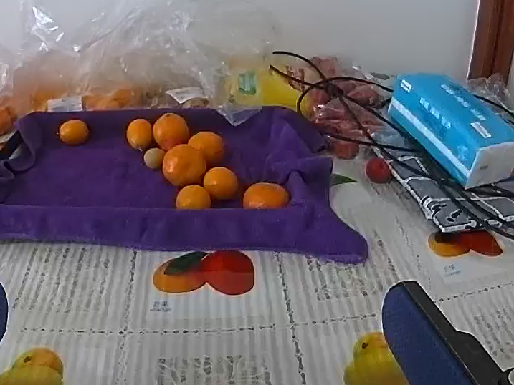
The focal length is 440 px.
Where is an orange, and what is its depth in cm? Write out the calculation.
Location: (186, 164)
Edges: (162, 171), (205, 160)
Apparent span = sqrt((205 - 162)^2 + (171 - 160)^2) = 44 px
Physical span: about 4.4 cm
Distance = focal length * physical span / apparent span = 440 * 4.4 / 44 = 44.0 cm
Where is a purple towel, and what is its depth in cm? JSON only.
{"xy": [73, 195], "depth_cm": 45.3}
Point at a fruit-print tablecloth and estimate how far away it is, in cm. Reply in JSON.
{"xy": [224, 384], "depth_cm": 26.2}
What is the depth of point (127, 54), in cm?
51.6
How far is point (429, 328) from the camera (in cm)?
8.4
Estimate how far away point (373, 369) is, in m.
0.258
